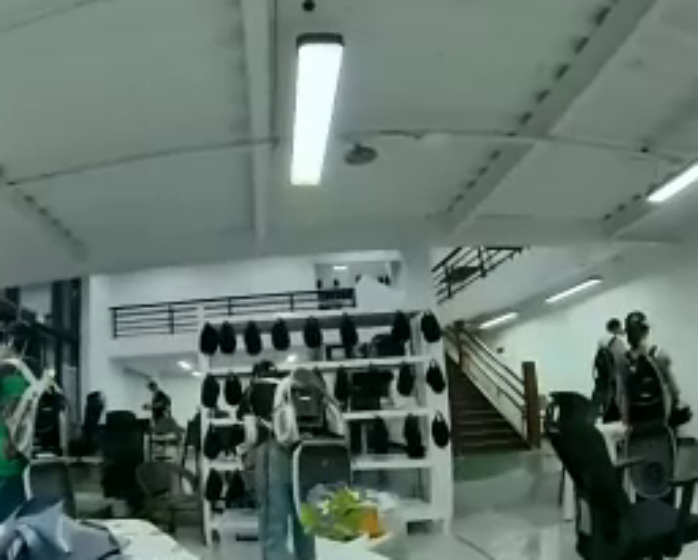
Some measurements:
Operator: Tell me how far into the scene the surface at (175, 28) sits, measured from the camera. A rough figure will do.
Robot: 182 centimetres or so.
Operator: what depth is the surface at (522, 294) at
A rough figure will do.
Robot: 544 centimetres, roughly.
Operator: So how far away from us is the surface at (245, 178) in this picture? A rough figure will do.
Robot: The camera is 324 centimetres from the surface at (245, 178).
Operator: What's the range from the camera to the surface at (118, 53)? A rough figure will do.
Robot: Its depth is about 181 centimetres.
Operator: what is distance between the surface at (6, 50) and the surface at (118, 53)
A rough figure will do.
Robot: About 57 centimetres apart.
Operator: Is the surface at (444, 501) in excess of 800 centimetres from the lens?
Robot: nope
